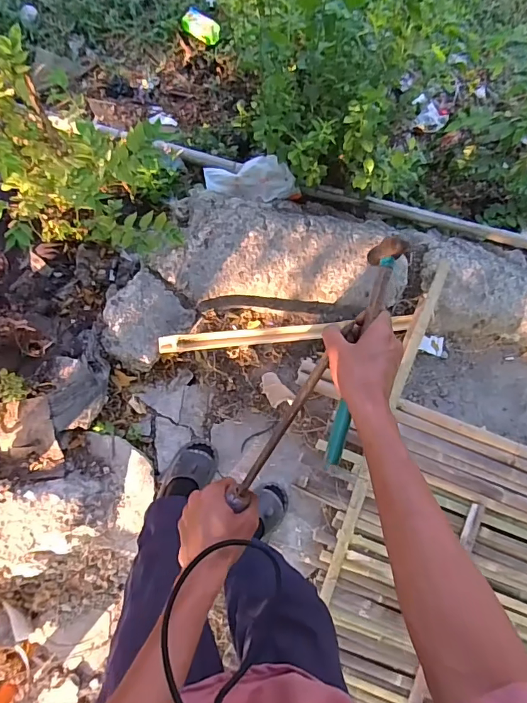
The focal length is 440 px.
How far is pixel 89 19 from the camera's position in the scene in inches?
85.58

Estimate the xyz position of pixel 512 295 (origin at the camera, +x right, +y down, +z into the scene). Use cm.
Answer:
(89.3, -20.2, 158.4)

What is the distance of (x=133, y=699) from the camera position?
1.330 ft

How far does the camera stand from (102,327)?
4.593ft

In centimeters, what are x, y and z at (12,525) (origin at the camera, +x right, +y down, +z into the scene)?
(-69.3, 48.3, 122.1)

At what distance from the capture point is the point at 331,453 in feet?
1.723

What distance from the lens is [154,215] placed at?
4.722ft

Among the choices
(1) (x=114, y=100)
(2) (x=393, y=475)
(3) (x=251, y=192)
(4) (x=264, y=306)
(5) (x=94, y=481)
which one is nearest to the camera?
(2) (x=393, y=475)

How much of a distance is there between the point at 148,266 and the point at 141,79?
1.281 m

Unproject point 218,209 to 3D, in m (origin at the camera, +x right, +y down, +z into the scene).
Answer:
(-0.157, -0.496, 1.543)

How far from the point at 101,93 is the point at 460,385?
212.0 centimetres

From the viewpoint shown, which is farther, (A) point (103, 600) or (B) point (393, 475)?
(A) point (103, 600)

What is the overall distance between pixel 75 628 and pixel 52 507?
0.481 metres

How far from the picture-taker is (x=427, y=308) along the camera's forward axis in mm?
1541

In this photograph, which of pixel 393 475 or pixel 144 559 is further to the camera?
pixel 144 559

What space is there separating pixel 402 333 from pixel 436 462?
0.455 metres

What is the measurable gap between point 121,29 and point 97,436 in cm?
205.9

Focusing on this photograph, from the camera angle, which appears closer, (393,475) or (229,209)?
(393,475)

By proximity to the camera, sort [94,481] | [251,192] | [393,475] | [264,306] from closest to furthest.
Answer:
[393,475] < [94,481] < [264,306] < [251,192]

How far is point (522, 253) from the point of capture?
71.87 inches

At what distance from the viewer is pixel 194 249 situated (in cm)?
144.3

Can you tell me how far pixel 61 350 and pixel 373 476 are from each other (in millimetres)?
1145

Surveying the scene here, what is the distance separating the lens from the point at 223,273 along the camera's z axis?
4.751 feet
